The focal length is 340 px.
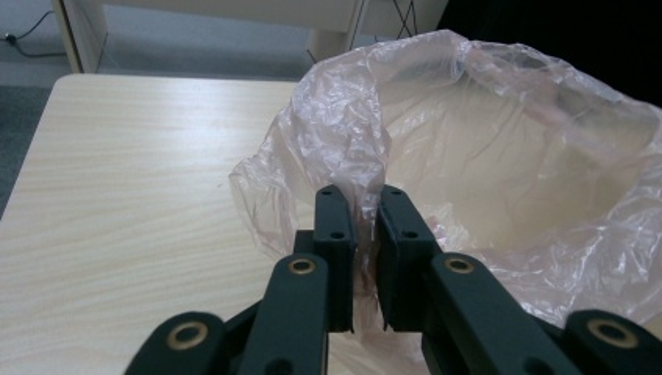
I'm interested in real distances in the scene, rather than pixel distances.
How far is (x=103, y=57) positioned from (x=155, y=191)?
175.5cm

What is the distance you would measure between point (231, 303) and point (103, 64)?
1.79 metres

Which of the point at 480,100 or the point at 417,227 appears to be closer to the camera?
the point at 417,227

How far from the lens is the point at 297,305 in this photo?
0.196 ft

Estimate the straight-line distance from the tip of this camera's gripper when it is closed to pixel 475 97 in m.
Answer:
0.13

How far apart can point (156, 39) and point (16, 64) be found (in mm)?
658

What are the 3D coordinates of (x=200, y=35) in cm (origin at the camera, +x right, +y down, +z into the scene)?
(-79.2, -92.6, 204.6)

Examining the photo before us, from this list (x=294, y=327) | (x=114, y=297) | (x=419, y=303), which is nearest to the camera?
(x=294, y=327)

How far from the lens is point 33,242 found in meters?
0.24

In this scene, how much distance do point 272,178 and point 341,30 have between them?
1763 millimetres

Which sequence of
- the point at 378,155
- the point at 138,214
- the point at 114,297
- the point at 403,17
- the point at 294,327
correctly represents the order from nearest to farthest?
the point at 294,327 < the point at 378,155 < the point at 114,297 < the point at 138,214 < the point at 403,17

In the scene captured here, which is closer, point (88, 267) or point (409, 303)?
point (409, 303)

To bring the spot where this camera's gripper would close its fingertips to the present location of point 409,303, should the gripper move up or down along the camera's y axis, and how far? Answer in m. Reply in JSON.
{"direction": "down", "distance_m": 0.020}

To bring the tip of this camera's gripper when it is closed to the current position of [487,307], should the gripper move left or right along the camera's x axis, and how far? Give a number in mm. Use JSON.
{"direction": "right", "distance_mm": 18}

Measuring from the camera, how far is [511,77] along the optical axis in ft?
0.65

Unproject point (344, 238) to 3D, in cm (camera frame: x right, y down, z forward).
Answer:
(0.3, 1.2, 7.9)

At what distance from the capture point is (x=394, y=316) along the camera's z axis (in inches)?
3.24

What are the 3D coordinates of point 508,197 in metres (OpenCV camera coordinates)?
(0.118, 0.007, 0.224)

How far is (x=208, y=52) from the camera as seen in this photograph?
1913 mm

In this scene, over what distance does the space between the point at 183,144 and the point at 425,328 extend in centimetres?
32.6

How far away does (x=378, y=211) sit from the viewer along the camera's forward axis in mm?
94

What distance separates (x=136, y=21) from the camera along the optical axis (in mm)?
1966

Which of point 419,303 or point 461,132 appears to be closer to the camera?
point 419,303

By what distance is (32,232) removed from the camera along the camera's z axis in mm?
242

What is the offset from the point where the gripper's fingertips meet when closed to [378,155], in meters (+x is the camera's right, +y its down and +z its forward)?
(0.006, -0.018, 0.001)

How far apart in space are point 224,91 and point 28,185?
0.23 metres

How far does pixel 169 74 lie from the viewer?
5.445 ft
